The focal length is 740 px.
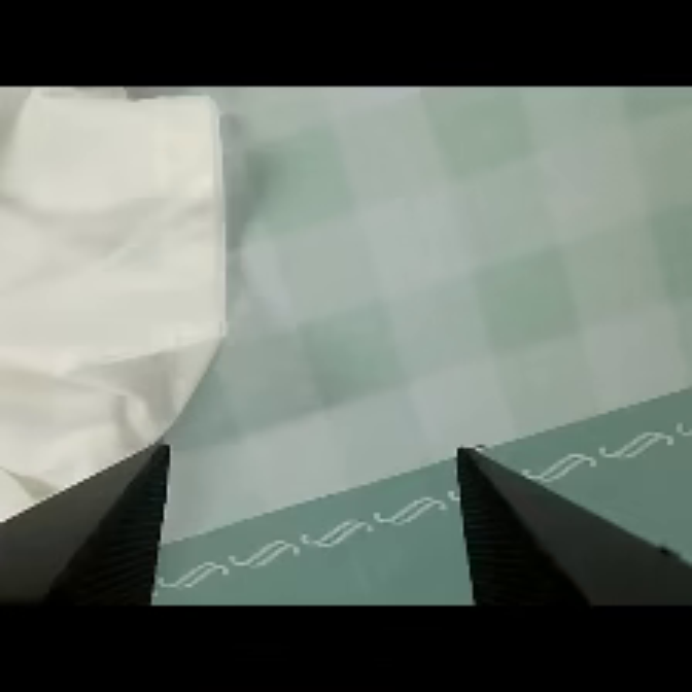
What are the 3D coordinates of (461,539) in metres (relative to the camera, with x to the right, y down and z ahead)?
(0.064, 0.083, 0.340)

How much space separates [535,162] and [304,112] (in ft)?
0.33

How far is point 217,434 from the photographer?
33.6cm

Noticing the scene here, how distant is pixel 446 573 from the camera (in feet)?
1.13

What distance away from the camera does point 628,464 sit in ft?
1.10

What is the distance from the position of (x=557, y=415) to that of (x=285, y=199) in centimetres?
15.4

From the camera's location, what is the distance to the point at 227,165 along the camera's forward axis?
0.32 metres

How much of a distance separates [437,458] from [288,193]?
13.5cm

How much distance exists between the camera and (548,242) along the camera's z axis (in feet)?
1.05

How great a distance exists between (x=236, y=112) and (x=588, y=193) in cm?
15.4

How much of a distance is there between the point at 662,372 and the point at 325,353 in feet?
0.49

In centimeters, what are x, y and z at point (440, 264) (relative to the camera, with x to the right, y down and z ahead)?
(5.1, -4.1, 32.3)

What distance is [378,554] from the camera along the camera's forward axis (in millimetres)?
343

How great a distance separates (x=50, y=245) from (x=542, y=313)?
8.33 inches

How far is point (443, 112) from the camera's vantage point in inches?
12.32

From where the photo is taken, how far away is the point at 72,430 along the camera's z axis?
29.6cm

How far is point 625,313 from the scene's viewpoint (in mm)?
325

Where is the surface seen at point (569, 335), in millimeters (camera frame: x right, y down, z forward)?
(109, -10, 327)
